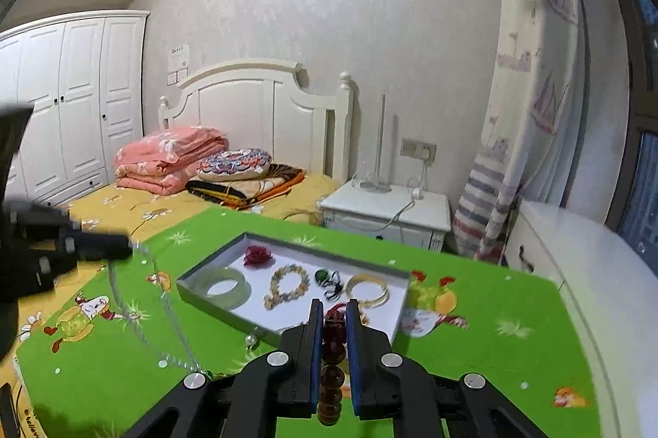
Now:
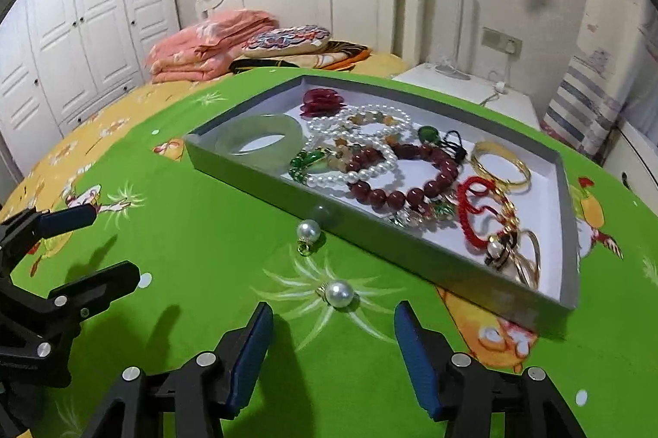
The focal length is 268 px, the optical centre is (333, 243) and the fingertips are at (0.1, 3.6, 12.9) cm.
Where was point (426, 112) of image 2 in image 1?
[323, 260]
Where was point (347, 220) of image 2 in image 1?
[268, 335]
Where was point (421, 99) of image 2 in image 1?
[318, 251]
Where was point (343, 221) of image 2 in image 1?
[268, 335]
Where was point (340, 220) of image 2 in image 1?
[266, 334]
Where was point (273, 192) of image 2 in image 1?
[231, 320]
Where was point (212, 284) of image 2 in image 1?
[204, 366]
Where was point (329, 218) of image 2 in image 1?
[261, 333]
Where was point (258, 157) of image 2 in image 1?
[222, 299]
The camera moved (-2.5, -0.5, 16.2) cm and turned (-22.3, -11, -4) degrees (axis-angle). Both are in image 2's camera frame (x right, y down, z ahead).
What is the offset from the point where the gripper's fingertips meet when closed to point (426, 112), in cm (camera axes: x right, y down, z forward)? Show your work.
Same point in image 1: (323, 260)
Lens distortion: too large to triangulate
Depth by eye ≈ 22.5 cm
Right of the camera ≈ 9.0 cm
Down from the camera ≈ -12.6 cm
Offset = (right, down, depth) − fingertips = (9.0, -12.6, 22.5) − (0.1, 3.6, 12.9) = (8.9, -16.2, 9.6) cm
Is that point where the fingertips would close? no
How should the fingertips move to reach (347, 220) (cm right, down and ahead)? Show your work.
Same point in image 1: (268, 335)
Lens distortion: too large to triangulate
Depth by eye ≈ 13.6 cm
Right of the camera = (x − centre x) × depth / focal length = (347 − 333) × 13.6 / 268 = 0.7 cm
Down from the camera = (y − centre y) × depth / focal length = (220 − 243) × 13.6 / 268 = -1.2 cm
Offset = (right, down, depth) − fingertips = (0.7, -1.2, 13.6) − (0.1, 3.6, 12.9) = (0.6, -4.8, 0.7) cm
Is that point where the fingertips would close? no
